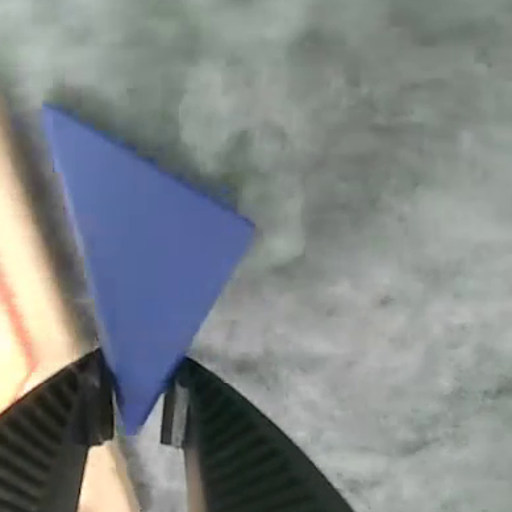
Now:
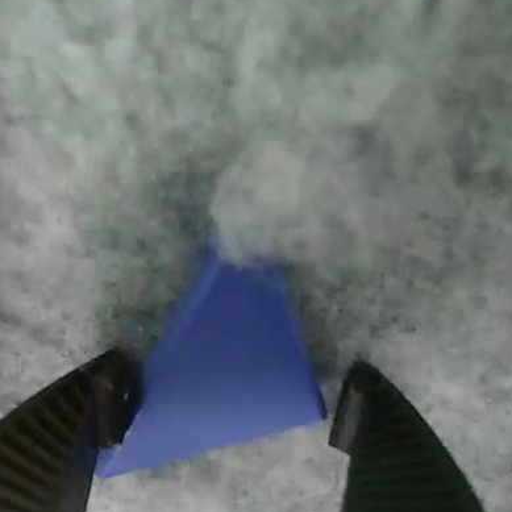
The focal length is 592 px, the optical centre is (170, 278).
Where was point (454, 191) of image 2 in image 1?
[431, 49]
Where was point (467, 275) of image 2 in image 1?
[475, 119]
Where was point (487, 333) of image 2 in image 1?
out of view
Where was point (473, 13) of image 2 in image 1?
out of view
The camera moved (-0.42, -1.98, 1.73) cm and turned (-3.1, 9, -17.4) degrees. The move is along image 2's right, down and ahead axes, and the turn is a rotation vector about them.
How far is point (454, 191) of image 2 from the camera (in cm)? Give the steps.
Same point in image 1: (431, 49)
Lens distortion: small
Without the rotation = (431, 49) rotated by (3.1, -9, 17.4) degrees = (389, 99)
Shift in y = 99 - 191 = -92 px
Pixels from centre = 99 - 278 = -179 px
Depth = (focal length × move down - pixels from centre × move ahead) / shift = (592 × (-1.98) - (-179) × 1.73) / (-92) = (-1172.16 - (-309.67)) / (-92) = -862.49 / (-92) = 9.4 cm
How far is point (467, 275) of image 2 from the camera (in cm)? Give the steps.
Same point in image 1: (475, 119)
Lens distortion: small
Without the rotation = (475, 119) rotated by (3.1, -9, 17.4) degrees = (404, 177)
Shift in y = 177 - 275 = -98 px
Pixels from centre = 177 - 278 = -101 px
Depth = (focal length × move down - pixels from centre × move ahead) / shift = (592 × (-1.98) - (-101) × 1.73) / (-98) = (-1172.16 - (-174.73)) / (-98) = -997.43 / (-98) = 10.2 cm
